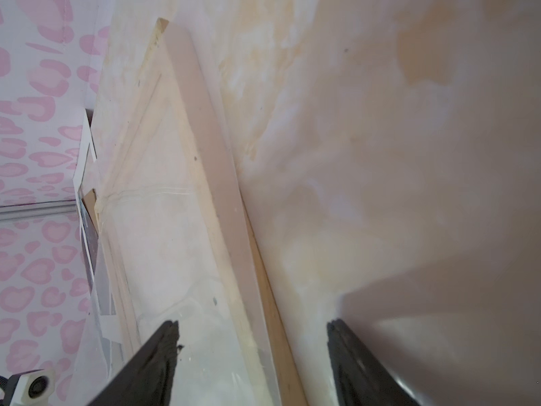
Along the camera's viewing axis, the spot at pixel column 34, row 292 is 23.8 inches out.
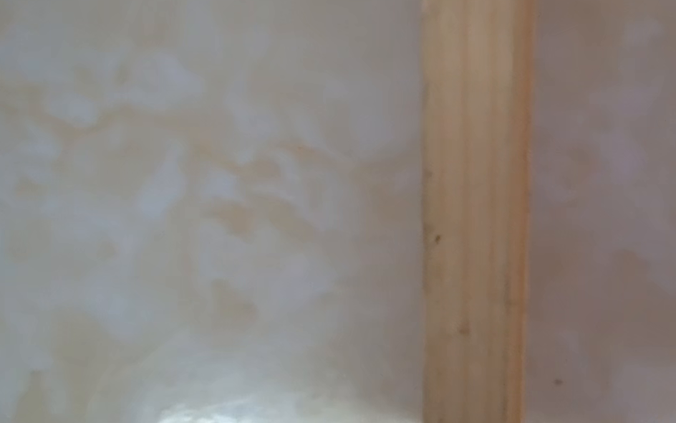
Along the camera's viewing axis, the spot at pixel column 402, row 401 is 4.5 inches out.
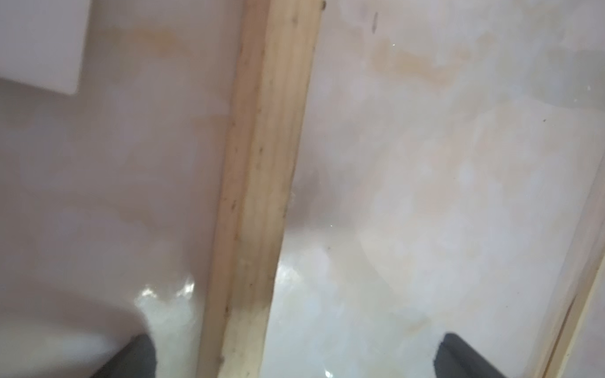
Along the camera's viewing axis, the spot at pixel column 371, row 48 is 4.3 inches out.
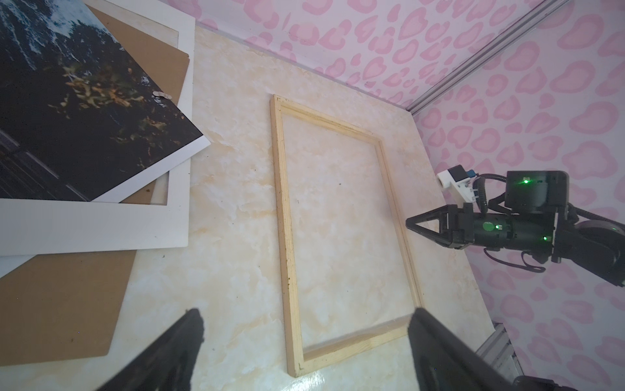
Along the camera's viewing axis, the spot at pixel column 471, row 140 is 28.5 inches out.
